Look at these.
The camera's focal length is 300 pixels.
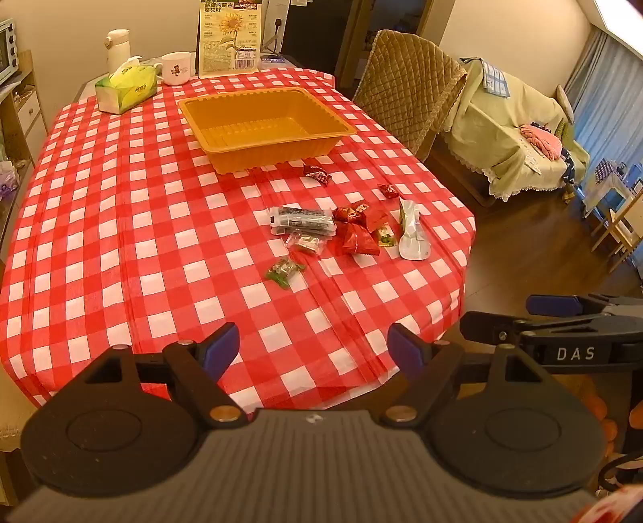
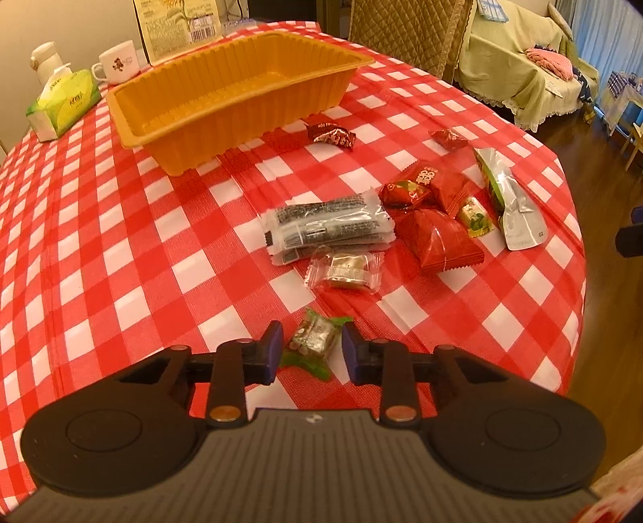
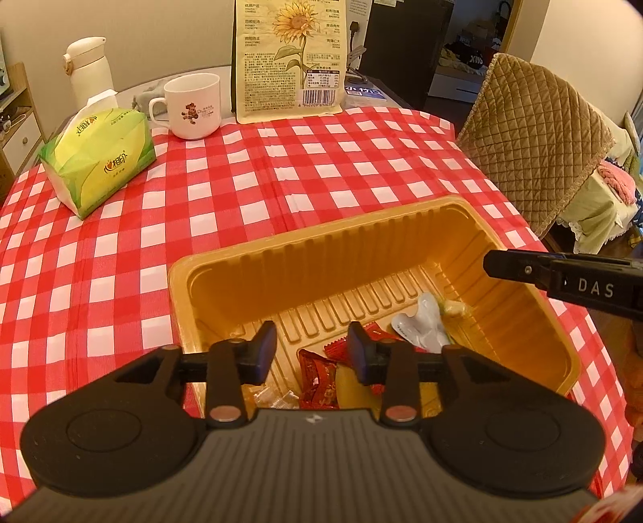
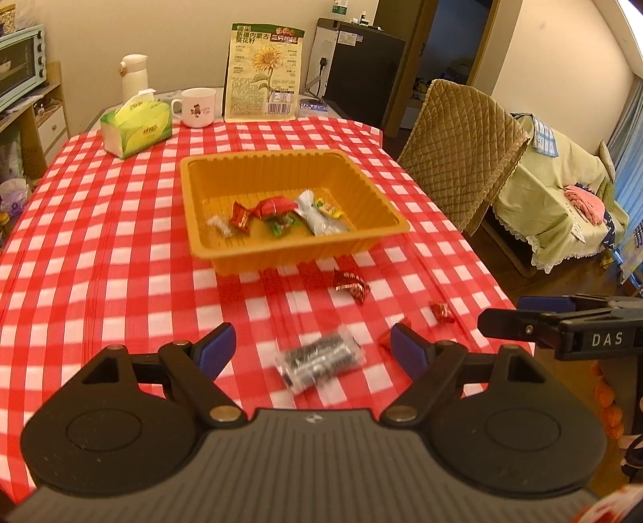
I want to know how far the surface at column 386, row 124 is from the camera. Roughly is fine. 283 centimetres.
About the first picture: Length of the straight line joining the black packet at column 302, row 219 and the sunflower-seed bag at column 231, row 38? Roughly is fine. 69 centimetres.
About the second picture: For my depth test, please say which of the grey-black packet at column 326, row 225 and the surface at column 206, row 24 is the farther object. The surface at column 206, row 24.
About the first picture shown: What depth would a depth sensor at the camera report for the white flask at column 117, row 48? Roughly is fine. 52 centimetres.
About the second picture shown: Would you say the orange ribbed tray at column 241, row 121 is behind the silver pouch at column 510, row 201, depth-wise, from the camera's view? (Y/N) Y.
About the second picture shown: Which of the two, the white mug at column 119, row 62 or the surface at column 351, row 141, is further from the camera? The white mug at column 119, row 62.
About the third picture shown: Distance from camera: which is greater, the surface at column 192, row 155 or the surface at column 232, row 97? The surface at column 232, row 97.
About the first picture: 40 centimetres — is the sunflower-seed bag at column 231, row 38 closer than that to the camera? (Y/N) N.
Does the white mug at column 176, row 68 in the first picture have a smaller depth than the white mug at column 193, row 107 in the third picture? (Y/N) N.
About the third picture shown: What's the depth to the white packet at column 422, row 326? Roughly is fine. 23 centimetres.
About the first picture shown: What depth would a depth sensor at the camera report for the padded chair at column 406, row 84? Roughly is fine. 99 centimetres.
